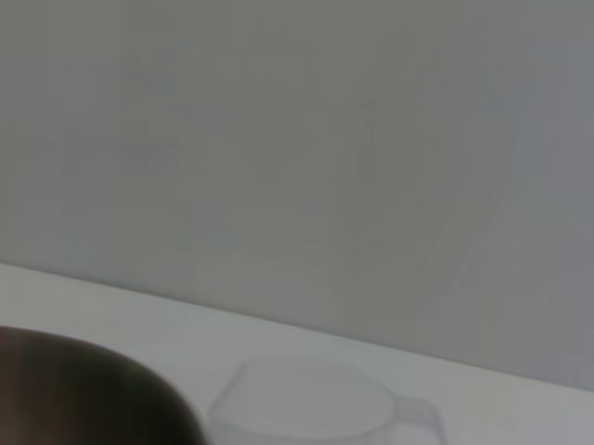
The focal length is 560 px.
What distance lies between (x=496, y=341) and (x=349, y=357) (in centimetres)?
11.7

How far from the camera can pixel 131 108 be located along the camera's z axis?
0.529 m

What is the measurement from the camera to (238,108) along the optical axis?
490 mm

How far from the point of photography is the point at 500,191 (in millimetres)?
417

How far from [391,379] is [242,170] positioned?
21.8 centimetres

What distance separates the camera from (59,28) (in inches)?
21.20

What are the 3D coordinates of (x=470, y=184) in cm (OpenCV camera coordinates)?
(12.6, -2.9, 42.5)

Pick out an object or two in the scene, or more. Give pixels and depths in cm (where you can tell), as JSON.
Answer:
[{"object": "bowl", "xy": [93, 389]}, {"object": "cup", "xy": [311, 403], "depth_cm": 40.1}]

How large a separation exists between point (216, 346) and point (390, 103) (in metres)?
0.246

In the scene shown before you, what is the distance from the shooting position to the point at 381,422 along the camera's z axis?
1.245 feet

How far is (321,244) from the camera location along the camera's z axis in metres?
0.487

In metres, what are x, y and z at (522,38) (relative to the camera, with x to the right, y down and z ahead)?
(0.150, -0.127, 0.389)

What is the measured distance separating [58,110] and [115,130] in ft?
0.228

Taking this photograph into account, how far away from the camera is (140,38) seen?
1.665 feet

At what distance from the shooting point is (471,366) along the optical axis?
45.7 centimetres
